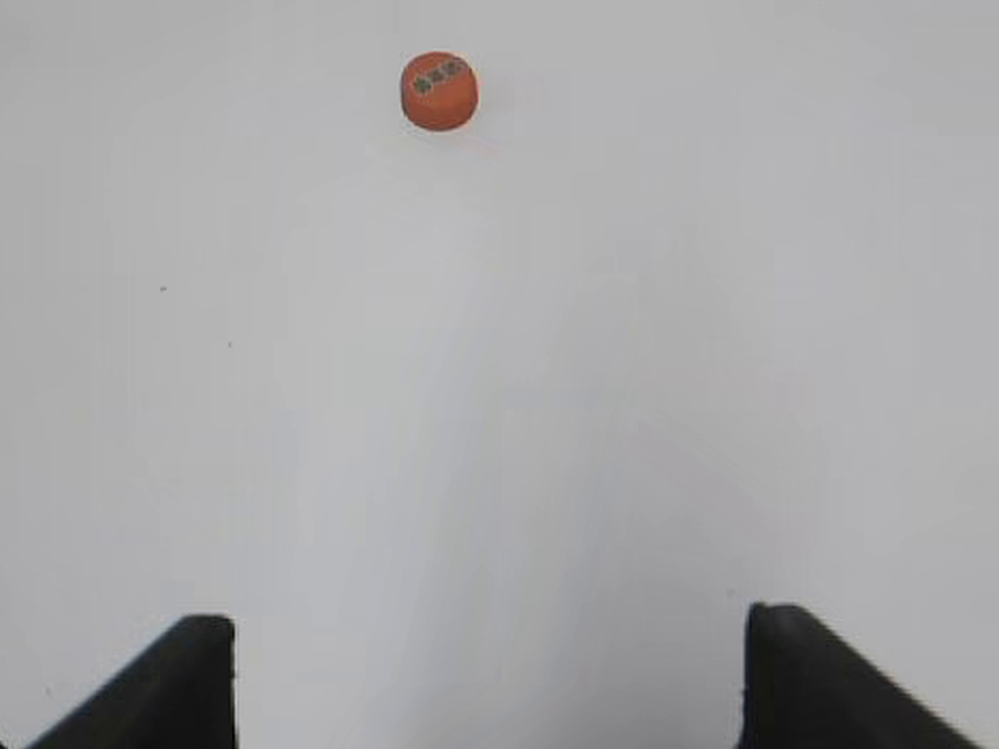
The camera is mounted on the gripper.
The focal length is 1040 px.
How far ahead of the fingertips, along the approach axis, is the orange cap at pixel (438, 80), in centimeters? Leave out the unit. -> 32.4
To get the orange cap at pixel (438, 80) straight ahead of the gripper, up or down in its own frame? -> up
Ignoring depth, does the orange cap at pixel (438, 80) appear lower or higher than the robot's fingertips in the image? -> higher
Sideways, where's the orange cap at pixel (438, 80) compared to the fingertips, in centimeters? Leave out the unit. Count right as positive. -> -1.5
